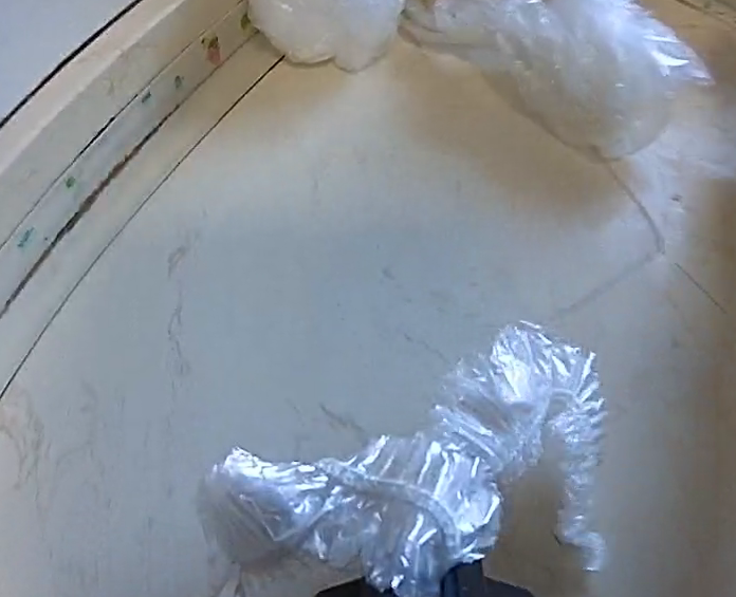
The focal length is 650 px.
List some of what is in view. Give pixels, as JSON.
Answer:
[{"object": "clear plastic wrapper", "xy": [414, 490]}]

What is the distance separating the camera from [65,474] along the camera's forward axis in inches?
6.13

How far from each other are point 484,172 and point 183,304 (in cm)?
10.4

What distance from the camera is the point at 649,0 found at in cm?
27.5

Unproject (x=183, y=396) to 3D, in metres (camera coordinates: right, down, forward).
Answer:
(-0.049, 0.025, 0.168)

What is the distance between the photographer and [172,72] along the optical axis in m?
0.20

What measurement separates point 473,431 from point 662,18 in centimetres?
24.5

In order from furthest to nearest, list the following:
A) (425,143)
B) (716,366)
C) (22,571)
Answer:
1. (425,143)
2. (716,366)
3. (22,571)

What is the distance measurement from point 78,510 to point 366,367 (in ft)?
0.28

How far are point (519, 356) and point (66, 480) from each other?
0.12 meters

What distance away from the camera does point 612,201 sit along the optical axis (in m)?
0.21

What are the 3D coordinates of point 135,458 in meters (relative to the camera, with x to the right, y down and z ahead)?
(-0.061, 0.040, 0.159)

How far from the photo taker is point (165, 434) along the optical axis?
0.534 feet

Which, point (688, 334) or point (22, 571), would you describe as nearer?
point (22, 571)

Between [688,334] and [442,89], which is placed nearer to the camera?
[688,334]

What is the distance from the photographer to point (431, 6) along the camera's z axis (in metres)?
0.23

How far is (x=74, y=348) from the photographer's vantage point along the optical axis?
17.3 cm

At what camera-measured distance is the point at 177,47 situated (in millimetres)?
200
